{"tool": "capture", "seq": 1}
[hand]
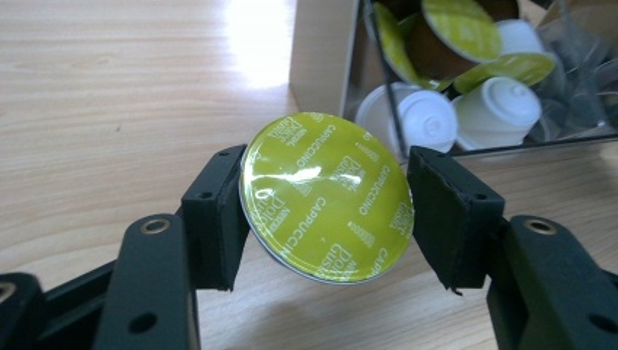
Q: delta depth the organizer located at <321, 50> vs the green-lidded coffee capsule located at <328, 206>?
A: Around 5 inches
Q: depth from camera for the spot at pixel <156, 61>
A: Around 11 inches
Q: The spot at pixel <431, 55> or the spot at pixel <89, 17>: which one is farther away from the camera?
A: The spot at pixel <89, 17>
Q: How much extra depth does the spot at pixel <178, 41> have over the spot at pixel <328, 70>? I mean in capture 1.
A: Around 5 inches
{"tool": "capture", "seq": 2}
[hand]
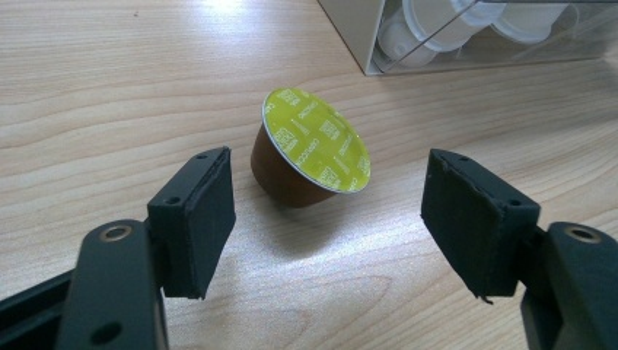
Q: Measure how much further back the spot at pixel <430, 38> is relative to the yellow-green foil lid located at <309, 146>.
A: Around 2 inches
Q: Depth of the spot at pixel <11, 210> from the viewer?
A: Around 5 inches
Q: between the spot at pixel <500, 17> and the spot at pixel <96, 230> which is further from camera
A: The spot at pixel <500, 17>
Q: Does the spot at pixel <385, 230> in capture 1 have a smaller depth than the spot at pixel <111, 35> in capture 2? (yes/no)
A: Yes
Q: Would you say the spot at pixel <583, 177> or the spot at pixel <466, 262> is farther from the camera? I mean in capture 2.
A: The spot at pixel <583, 177>
